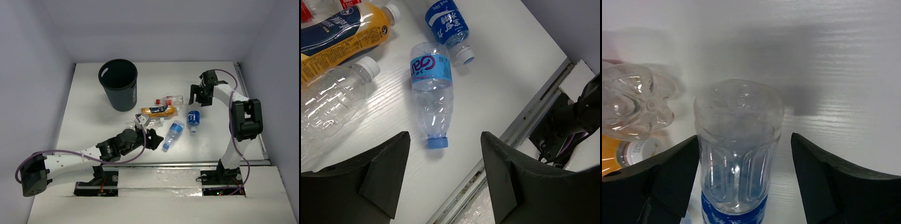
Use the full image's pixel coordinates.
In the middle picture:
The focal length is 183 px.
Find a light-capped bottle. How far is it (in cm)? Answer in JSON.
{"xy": [432, 92], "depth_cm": 26.9}
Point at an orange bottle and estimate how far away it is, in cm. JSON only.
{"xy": [338, 35], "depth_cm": 22.9}
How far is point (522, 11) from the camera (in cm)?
53.1
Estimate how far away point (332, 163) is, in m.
0.231
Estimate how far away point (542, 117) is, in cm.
41.8
